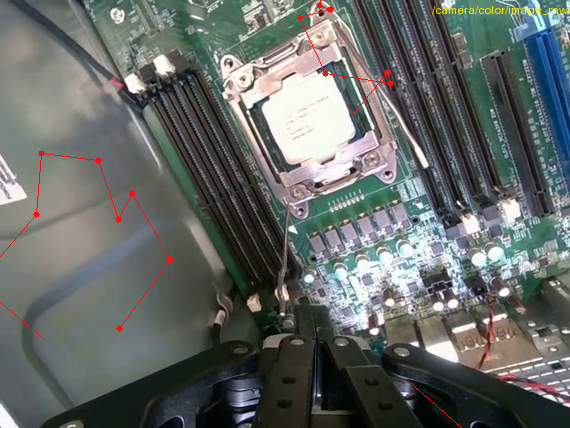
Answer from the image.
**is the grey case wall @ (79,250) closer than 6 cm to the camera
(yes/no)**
no

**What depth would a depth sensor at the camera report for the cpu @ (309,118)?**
19.2 cm

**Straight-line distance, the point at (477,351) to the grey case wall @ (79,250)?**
21.6 cm

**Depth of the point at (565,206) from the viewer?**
19.1 cm

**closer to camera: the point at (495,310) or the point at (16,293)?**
the point at (16,293)

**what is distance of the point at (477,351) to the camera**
20.3 cm

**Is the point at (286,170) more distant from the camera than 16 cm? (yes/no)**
yes

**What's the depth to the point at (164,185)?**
21.3 cm

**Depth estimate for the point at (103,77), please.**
19.5 cm

